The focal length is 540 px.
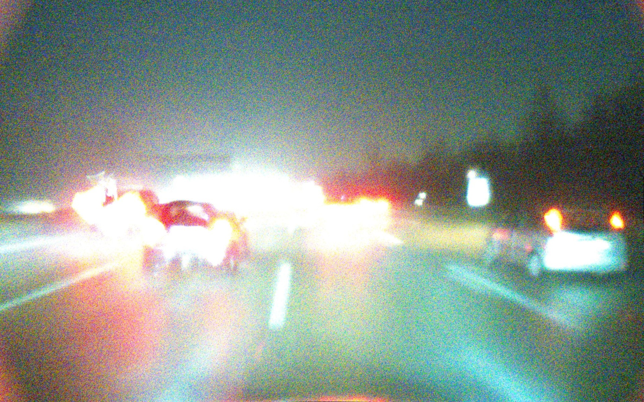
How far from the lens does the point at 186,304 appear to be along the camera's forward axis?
781 cm

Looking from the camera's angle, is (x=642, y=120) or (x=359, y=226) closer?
(x=359, y=226)

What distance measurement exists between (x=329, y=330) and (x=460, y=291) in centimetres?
336

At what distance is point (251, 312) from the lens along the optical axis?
7.23 m

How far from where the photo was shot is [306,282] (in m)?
9.88

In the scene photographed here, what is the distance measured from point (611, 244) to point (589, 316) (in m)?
2.14

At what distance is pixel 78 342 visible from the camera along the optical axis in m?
5.69

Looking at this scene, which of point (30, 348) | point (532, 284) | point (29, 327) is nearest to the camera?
point (30, 348)

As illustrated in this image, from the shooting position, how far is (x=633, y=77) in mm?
34854

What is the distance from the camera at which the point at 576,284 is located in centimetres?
929

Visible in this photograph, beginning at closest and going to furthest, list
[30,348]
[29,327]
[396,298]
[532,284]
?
[30,348] < [29,327] < [396,298] < [532,284]

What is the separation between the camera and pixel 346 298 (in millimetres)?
8215

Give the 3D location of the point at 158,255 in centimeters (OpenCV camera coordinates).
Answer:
(-265, 86, 854)

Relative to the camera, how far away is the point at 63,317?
6882mm

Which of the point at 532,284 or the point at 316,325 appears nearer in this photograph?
the point at 316,325

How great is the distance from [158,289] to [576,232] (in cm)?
696

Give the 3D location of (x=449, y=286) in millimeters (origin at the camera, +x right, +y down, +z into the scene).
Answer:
(2128, 1479, 9404)

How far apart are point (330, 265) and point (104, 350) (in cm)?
724

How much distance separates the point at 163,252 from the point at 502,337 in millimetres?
5249

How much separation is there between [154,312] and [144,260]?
1.45 metres

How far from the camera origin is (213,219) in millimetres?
8795

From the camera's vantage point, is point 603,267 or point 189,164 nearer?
point 603,267

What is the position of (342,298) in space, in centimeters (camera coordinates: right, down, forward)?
(23, 146, 819)
